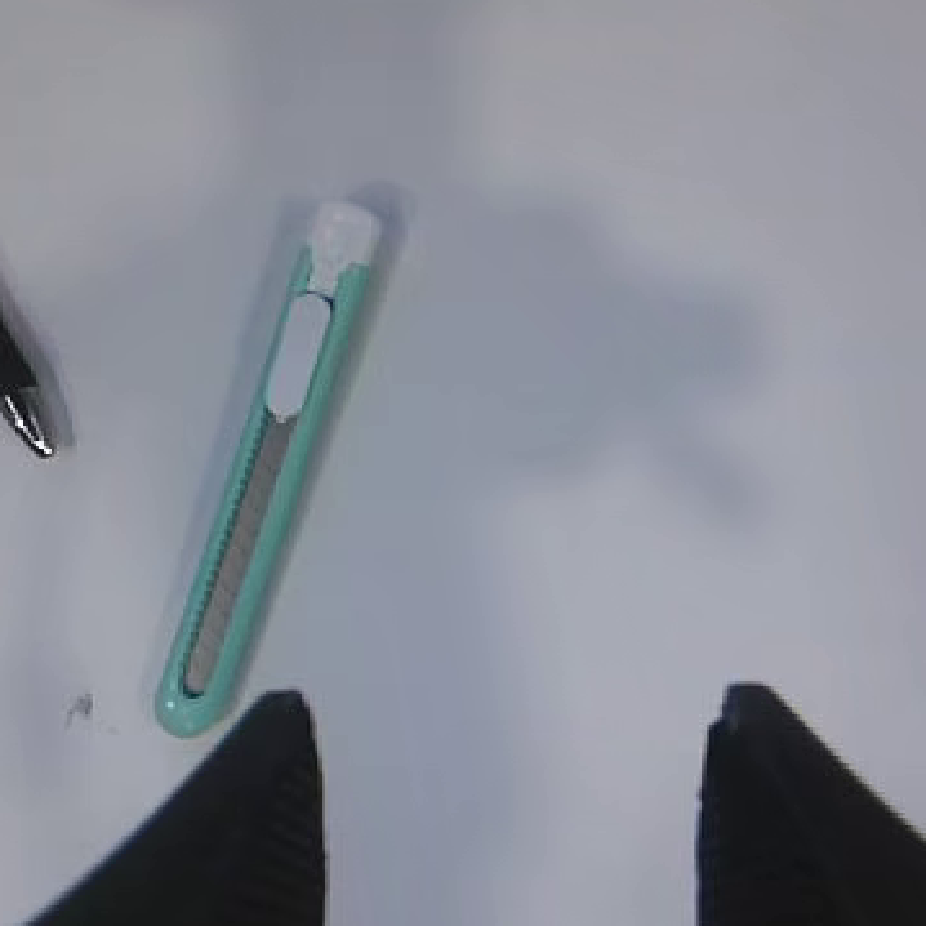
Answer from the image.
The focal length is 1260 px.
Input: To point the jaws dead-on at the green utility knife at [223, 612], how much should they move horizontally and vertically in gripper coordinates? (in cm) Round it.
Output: Left: 6cm; down: 8cm
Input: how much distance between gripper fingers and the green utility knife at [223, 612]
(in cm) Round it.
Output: About 18cm
